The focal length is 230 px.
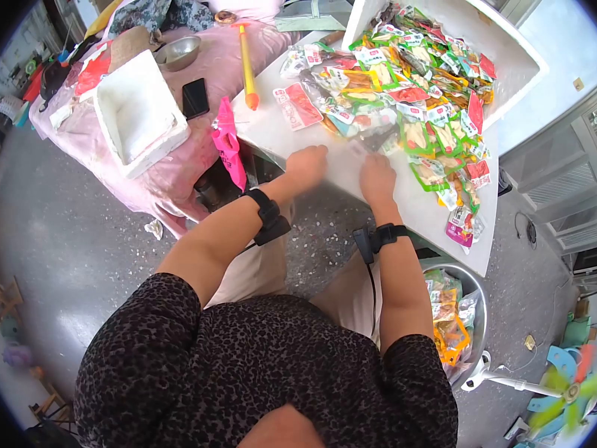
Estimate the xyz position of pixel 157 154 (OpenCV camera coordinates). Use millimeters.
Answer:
(-353, -173, 470)

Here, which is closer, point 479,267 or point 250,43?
point 479,267

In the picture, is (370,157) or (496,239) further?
(496,239)

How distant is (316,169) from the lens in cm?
41.1

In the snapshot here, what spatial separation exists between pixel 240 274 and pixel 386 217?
29.9cm

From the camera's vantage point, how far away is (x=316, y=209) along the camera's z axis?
95.0 cm

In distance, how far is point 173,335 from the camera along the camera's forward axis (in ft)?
0.517

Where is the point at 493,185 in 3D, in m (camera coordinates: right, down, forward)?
(0.615, -0.123, 0.519)

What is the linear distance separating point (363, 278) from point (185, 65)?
0.856 m

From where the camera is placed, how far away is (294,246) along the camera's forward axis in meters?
0.903

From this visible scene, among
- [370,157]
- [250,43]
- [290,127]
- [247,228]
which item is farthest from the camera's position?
[250,43]

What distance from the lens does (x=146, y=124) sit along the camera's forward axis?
46.9 cm

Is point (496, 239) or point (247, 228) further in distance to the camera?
point (496, 239)

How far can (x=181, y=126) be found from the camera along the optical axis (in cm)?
46.7

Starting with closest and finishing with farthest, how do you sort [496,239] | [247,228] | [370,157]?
1. [247,228]
2. [370,157]
3. [496,239]

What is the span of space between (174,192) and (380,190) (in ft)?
1.605

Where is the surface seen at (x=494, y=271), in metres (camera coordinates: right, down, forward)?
(1.194, 0.291, 0.992)

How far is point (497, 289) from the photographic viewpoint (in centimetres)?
96.9

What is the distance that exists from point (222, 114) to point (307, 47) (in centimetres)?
33.0

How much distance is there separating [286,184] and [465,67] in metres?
0.684

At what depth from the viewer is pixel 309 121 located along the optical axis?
48.2cm

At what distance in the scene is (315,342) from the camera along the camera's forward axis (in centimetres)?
24.2

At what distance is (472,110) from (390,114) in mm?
320
